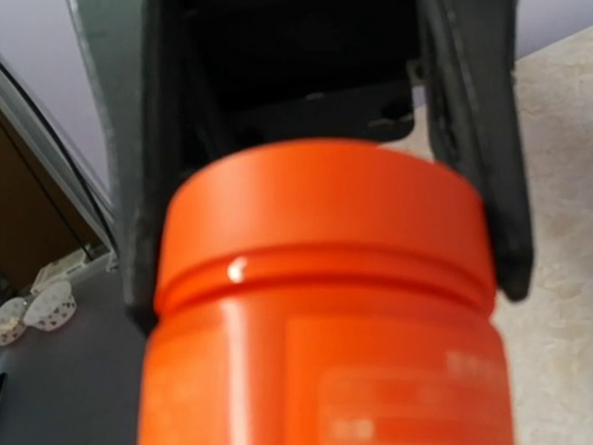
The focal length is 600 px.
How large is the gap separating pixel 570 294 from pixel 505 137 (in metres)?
0.331

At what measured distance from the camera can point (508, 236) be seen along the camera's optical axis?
3.39 inches

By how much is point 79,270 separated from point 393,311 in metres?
0.816

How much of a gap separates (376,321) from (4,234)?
3.028 feet

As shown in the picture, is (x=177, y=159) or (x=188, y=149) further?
(x=188, y=149)

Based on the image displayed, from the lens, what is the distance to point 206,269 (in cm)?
7.5

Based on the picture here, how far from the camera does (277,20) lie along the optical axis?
0.438ft

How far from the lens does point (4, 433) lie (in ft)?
1.944

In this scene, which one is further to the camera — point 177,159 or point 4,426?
point 4,426

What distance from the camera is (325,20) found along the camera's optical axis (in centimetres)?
13.5

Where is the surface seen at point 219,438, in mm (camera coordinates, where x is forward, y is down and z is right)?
(61, 23, -8)

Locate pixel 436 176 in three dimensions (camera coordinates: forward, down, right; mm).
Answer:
(77, -6, 18)

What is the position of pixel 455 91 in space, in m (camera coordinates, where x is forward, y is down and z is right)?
(0.099, -0.022, 0.027)

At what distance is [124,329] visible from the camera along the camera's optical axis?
640mm

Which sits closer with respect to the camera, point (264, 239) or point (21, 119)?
point (264, 239)

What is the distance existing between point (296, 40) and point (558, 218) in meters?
0.368

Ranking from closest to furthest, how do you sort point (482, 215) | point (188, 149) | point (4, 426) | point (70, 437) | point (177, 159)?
1. point (482, 215)
2. point (177, 159)
3. point (188, 149)
4. point (70, 437)
5. point (4, 426)

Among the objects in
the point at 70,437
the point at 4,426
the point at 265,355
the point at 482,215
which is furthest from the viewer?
the point at 4,426

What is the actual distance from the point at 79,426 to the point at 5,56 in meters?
0.451

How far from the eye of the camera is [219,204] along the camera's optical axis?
76 mm

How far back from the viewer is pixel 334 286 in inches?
2.60

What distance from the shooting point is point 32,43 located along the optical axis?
685 millimetres

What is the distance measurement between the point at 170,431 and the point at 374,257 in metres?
0.031
